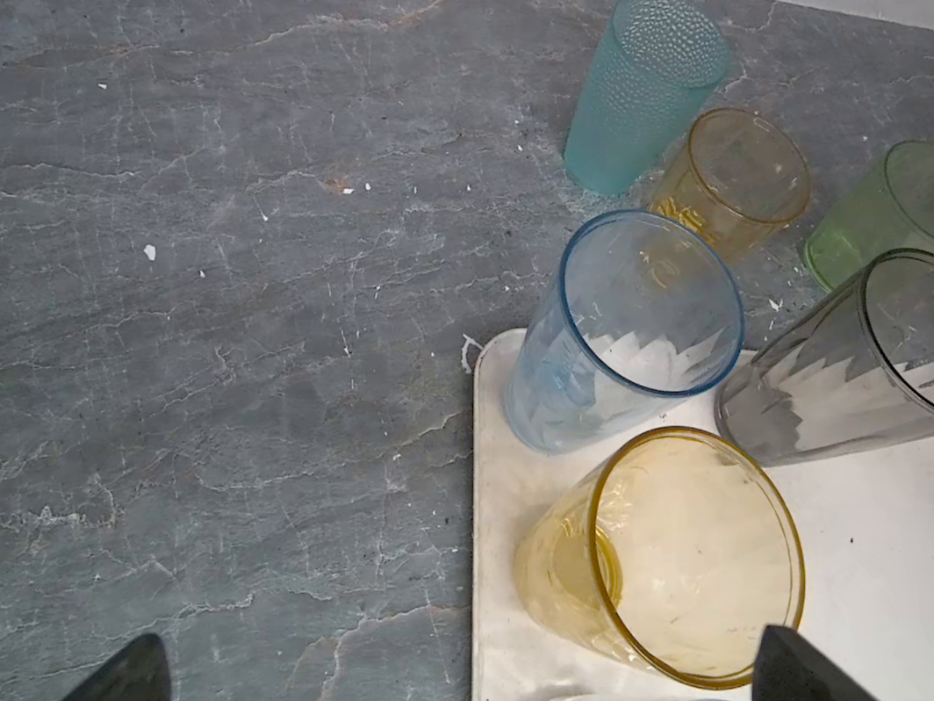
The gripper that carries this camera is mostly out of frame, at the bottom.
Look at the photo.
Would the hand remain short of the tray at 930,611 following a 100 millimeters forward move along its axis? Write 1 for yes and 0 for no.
1
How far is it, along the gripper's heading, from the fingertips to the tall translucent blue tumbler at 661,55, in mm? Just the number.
350
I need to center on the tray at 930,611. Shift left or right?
right
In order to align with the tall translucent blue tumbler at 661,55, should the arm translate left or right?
right
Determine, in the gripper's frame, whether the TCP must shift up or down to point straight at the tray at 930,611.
down
